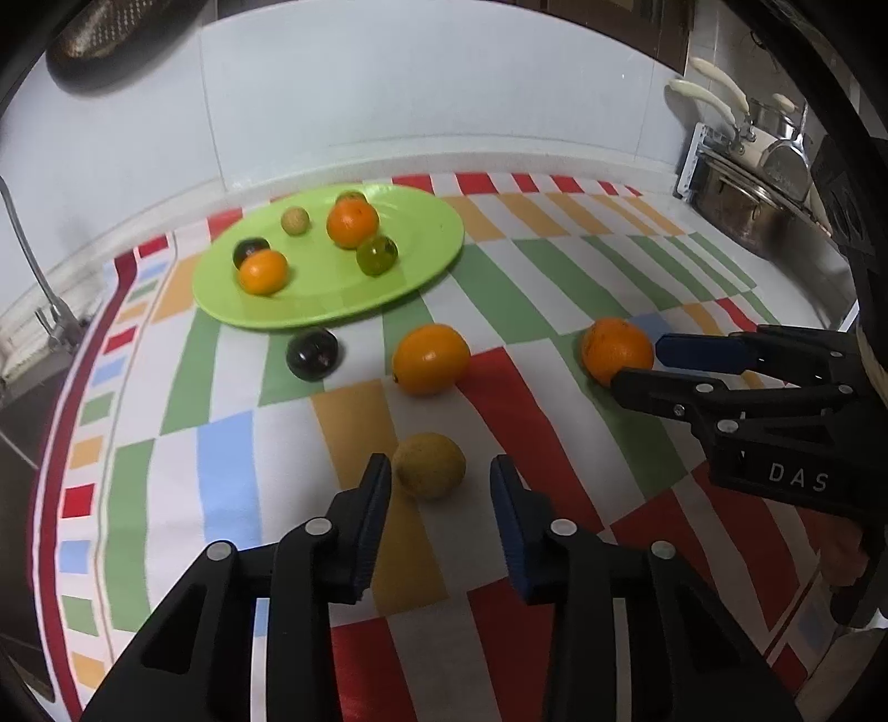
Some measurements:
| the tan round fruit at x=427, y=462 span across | 3 cm |
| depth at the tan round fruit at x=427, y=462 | 12 cm |
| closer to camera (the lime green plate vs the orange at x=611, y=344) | the orange |
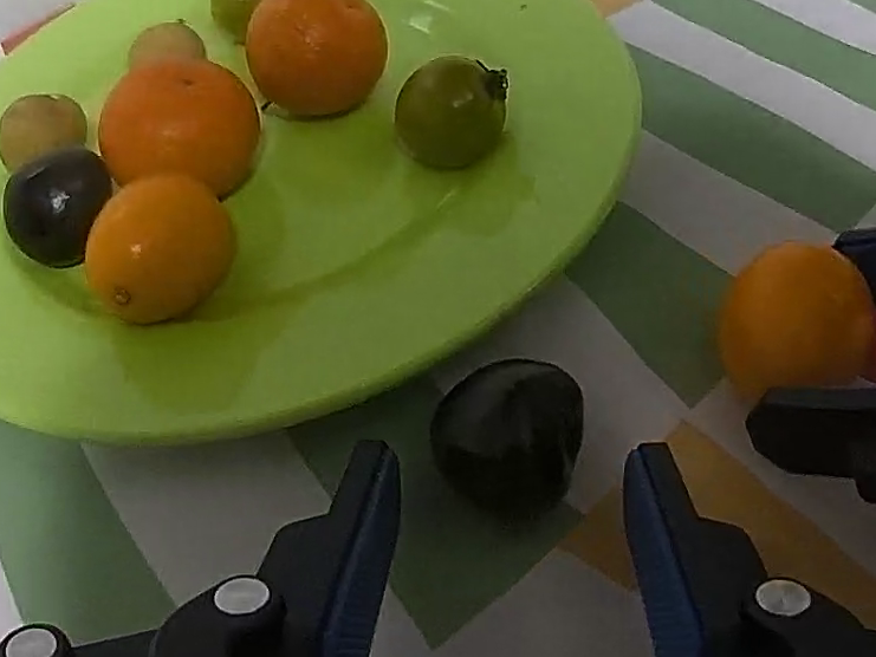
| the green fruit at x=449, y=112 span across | 3 cm |
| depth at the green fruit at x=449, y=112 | 17 cm |
